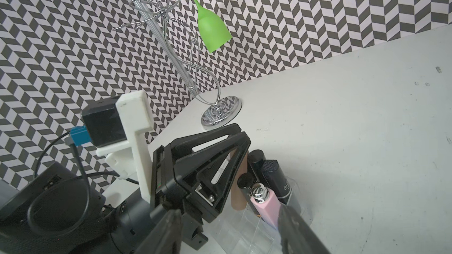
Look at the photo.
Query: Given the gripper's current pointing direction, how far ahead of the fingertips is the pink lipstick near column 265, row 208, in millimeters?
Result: 57 millimeters
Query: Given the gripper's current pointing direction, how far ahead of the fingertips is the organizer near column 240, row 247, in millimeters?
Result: 77 millimeters
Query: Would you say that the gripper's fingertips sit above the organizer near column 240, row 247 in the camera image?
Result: Yes
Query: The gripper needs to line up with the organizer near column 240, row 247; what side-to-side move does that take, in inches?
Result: 1.0 inches to the right
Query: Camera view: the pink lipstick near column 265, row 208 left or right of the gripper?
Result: Right
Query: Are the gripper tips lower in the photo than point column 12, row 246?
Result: No
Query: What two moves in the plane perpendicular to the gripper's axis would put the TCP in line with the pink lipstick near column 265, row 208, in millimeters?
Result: 44 millimeters to the right, 71 millimeters down
